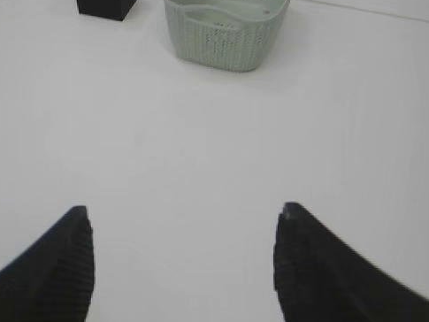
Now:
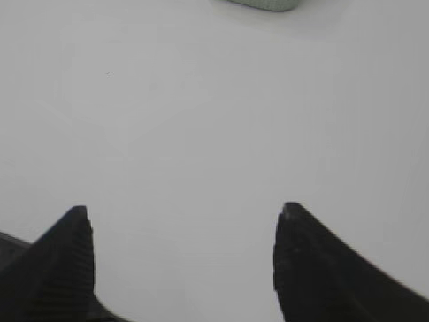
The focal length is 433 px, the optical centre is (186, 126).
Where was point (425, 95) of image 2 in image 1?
[372, 143]
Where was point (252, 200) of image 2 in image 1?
[223, 243]
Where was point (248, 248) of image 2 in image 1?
[220, 287]
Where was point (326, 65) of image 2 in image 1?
[285, 118]
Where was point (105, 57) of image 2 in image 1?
[88, 118]
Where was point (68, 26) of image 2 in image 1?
[54, 92]
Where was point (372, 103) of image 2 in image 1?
[326, 152]
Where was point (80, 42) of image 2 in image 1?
[65, 105]
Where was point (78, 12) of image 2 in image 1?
[63, 79]
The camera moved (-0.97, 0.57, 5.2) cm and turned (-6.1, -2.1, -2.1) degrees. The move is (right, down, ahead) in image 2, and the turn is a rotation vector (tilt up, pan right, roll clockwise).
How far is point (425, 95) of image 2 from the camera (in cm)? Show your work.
Same point in image 1: (372, 143)
Lens distortion: small
With the camera's turn undone = (372, 143) rotated by (6.1, 2.1, 2.1) degrees = (391, 104)
Parallax in x = 391 - 425 = -34 px
Pixels from centre = 391 - 186 = 205 px
Depth = (focal length × move right - pixels from centre × move ahead) / parallax = (433 × (-0.97) - 205 × 5.2) / (-34) = (-420.01 - 1066) / (-34) = -1486.01 / (-34) = 43.7 cm
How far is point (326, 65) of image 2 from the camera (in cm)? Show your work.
Same point in image 1: (285, 118)
Lens distortion: small
With the camera's turn undone = (285, 118) rotated by (6.1, 2.1, 2.1) degrees = (304, 75)
Parallax in x = 304 - 326 = -22 px
Pixels from centre = 304 - 186 = 118 px
Depth = (focal length × move right - pixels from centre × move ahead) / parallax = (433 × (-0.97) - 118 × 5.2) / (-22) = (-420.01 - 613.6) / (-22) = -1033.61 / (-22) = 47.0 cm
